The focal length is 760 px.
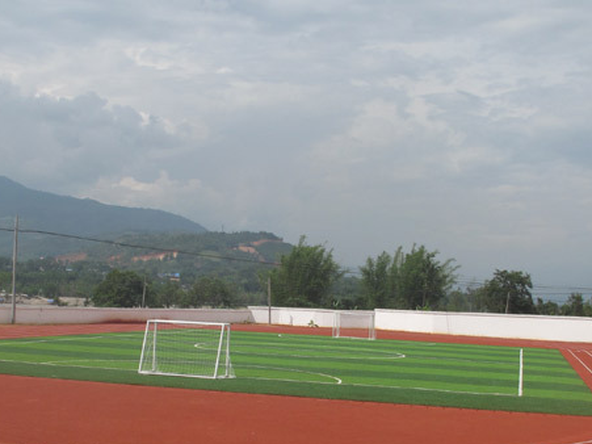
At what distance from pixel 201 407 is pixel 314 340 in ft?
79.6

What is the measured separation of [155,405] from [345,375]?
8.75 m

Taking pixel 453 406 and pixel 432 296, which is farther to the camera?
pixel 432 296

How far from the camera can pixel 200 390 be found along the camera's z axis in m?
18.8

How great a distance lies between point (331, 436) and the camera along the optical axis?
13.6 m

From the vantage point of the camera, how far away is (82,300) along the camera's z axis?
253 ft

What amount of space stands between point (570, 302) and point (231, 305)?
95.0 feet

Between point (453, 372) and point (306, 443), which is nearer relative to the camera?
point (306, 443)

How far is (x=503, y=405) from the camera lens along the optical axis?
18.5m

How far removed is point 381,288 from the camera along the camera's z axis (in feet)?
263

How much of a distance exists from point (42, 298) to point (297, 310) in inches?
954

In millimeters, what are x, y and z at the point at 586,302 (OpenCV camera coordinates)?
(23749, 6841, 64339)

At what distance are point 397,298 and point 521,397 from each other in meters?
57.4

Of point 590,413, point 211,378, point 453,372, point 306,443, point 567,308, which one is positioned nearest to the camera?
point 306,443

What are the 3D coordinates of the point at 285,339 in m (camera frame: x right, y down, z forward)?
(-0.58, 6.40, 40.81)

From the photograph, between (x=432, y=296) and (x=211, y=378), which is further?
(x=432, y=296)

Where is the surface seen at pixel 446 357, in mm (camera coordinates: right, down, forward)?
(6317, 5779, 32220)

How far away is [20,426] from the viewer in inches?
521

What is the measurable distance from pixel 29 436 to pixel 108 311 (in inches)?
1499

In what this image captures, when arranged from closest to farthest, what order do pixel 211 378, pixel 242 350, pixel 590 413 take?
1. pixel 590 413
2. pixel 211 378
3. pixel 242 350

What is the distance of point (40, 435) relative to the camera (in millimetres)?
12517

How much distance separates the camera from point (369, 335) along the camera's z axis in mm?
47289

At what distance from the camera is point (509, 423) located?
52.4ft
